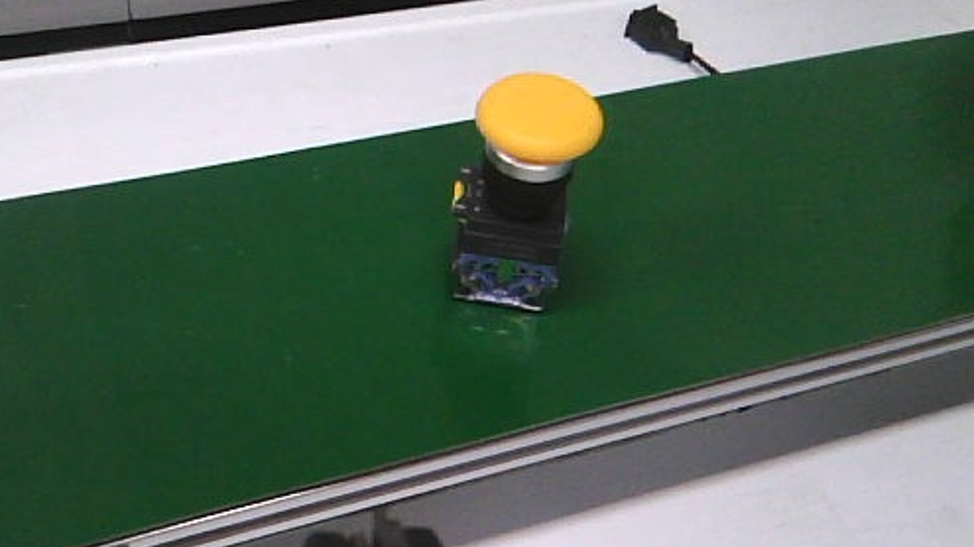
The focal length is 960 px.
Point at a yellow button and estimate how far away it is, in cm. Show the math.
Location: (536, 117)
Endpoints: (477, 118), (603, 118)
Apparent span = 603 - 477 = 126 px
Physical span: about 3.8 cm
Distance = focal length * physical span / apparent span = 960 * 3.8 / 126 = 29.0 cm
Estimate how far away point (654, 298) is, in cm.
34.8
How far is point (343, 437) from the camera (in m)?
0.305
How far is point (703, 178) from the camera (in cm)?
39.0
